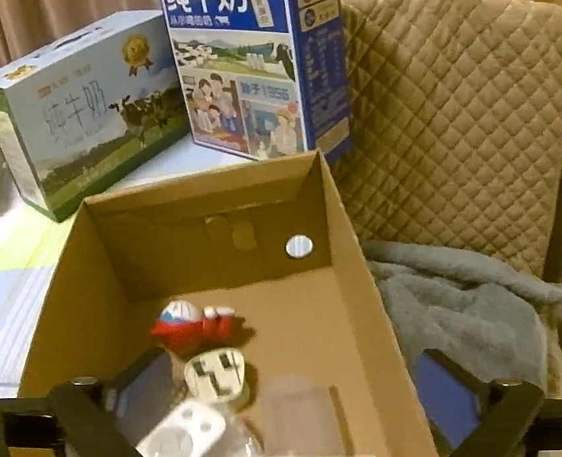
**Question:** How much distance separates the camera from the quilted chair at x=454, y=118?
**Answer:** 26.7 in.

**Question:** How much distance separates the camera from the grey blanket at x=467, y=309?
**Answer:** 28.0 in.

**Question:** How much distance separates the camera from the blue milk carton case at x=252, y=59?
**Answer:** 22.2 in.

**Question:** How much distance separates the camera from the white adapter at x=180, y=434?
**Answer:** 12.1 in.

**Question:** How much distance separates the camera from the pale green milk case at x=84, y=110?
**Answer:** 23.8 in.

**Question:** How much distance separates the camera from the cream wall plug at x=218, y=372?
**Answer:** 14.9 in.

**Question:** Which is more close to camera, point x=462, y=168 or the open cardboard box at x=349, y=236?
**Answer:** The open cardboard box at x=349, y=236.

